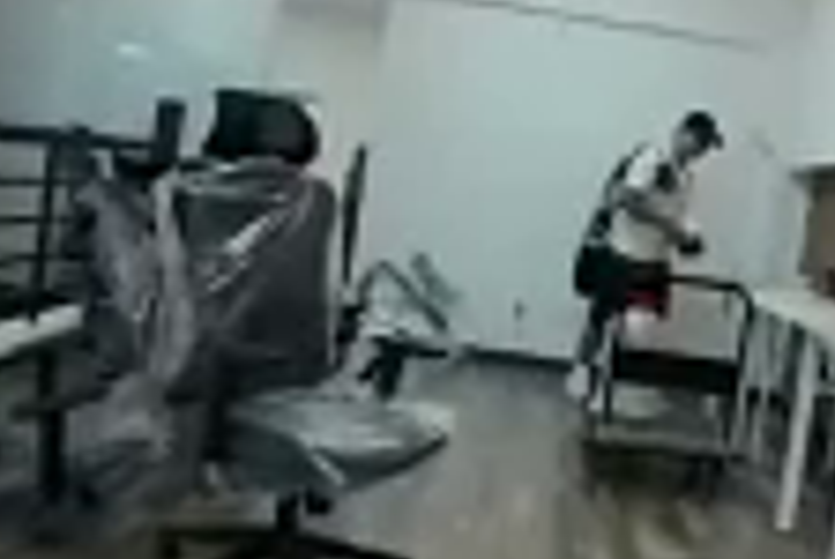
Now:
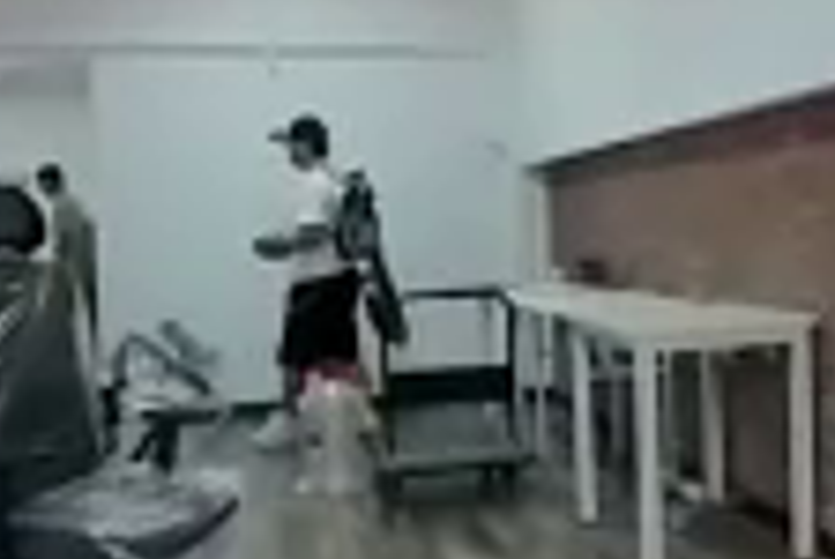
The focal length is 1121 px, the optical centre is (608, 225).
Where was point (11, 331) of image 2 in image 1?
[267, 237]
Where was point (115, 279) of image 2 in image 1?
[377, 206]
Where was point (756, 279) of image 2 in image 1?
out of view
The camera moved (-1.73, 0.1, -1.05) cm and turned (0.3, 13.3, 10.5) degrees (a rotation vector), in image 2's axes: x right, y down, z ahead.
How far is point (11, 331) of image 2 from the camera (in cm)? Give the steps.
Match in image 1: (267, 237)
Lens distortion: too large to triangulate
Depth ≈ 239.8 cm
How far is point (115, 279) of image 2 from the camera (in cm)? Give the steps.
Match in image 1: (377, 206)
Lens distortion: too large to triangulate
Depth ≈ 518.3 cm
